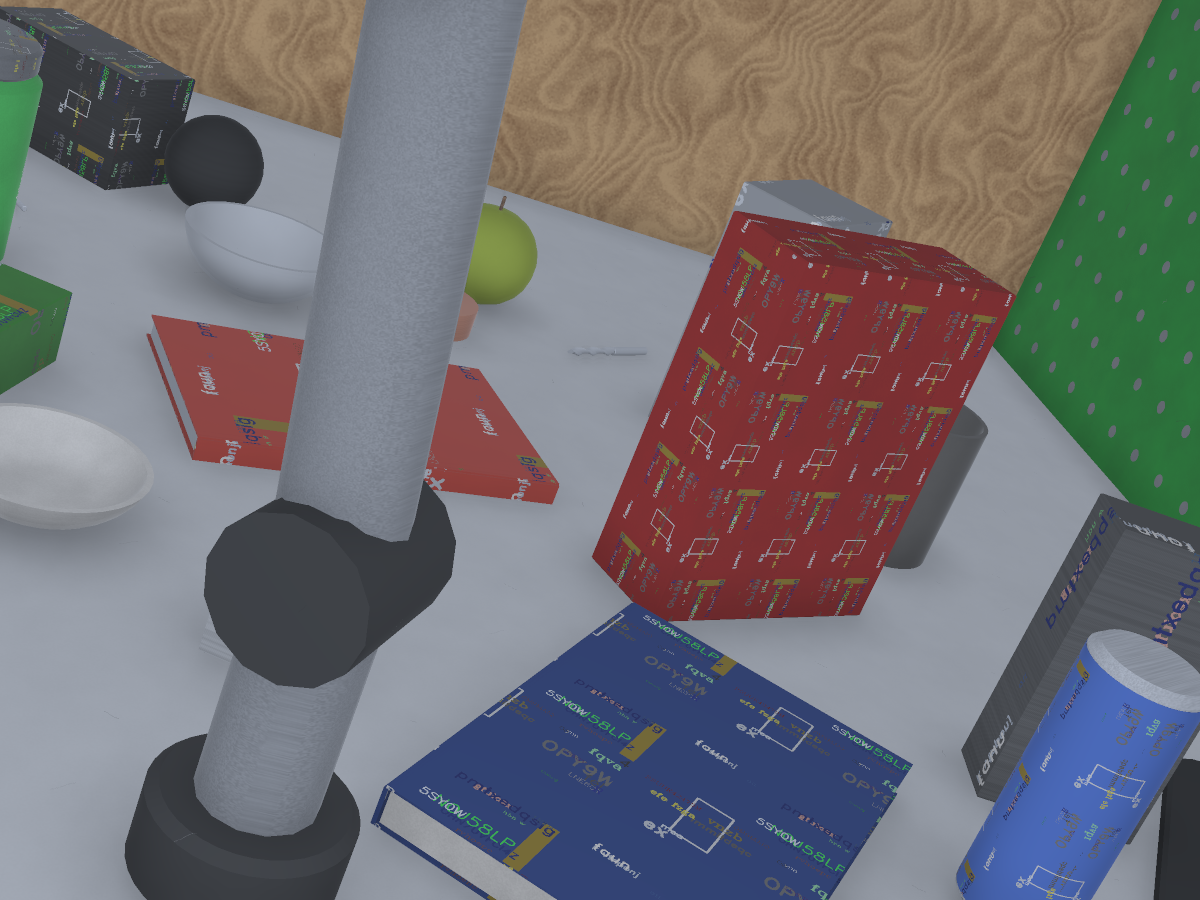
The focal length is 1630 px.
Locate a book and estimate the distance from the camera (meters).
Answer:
(645, 781), 0.667 meters

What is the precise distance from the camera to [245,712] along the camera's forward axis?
1.686 feet

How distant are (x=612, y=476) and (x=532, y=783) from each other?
0.358 metres

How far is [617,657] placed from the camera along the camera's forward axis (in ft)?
2.455

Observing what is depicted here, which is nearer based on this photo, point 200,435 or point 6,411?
point 6,411

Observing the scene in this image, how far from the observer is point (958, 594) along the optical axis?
3.293ft

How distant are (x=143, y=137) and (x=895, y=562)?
57.3cm

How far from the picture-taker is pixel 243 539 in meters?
0.485

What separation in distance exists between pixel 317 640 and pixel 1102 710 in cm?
33.1

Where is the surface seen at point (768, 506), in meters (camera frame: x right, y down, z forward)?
(0.086, 0.029, 0.830)

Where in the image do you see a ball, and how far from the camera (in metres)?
(213, 161), 1.086 metres

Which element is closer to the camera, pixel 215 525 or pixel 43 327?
pixel 215 525

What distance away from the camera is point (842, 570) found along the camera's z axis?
0.893 m

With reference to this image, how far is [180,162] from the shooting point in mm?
1089

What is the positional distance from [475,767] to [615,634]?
14.9 centimetres

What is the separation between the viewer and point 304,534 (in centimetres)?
47.7

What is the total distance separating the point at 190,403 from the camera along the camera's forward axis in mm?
834

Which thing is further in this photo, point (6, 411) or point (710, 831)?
point (6, 411)

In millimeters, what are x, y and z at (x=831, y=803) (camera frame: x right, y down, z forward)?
(100, 152, 703)
